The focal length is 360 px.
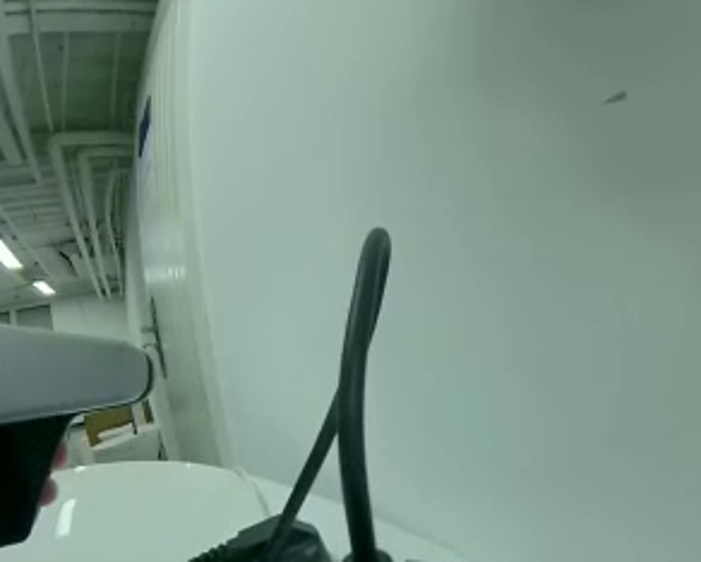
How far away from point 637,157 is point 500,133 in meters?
0.065

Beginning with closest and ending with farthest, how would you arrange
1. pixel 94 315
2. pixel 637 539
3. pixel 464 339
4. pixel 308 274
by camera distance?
pixel 637 539 → pixel 464 339 → pixel 308 274 → pixel 94 315

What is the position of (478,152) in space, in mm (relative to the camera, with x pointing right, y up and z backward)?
(62, 66, -181)

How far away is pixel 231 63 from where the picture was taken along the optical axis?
46.5 cm

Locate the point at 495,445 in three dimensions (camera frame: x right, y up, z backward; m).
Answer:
(0.082, -0.089, -0.179)

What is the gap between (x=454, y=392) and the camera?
203 millimetres

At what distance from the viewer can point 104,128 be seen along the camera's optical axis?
1687mm

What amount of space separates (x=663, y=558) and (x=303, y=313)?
0.324m

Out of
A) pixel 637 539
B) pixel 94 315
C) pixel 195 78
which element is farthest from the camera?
pixel 94 315

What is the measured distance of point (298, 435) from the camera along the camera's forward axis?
380 millimetres

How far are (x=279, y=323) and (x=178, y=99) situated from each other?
58.8cm

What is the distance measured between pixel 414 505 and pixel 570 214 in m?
0.227

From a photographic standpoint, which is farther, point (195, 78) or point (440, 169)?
point (195, 78)

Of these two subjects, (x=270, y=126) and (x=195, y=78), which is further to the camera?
(x=195, y=78)

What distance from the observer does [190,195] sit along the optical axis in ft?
2.135

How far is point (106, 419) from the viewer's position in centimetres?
259.8

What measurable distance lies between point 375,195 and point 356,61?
0.329 feet

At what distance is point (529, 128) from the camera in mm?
157

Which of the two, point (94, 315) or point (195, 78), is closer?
point (195, 78)

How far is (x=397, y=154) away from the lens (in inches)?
9.05

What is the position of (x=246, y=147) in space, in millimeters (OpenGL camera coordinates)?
(-120, 157, -432)

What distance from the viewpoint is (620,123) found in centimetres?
12.3

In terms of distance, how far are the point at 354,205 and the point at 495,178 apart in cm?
11.7
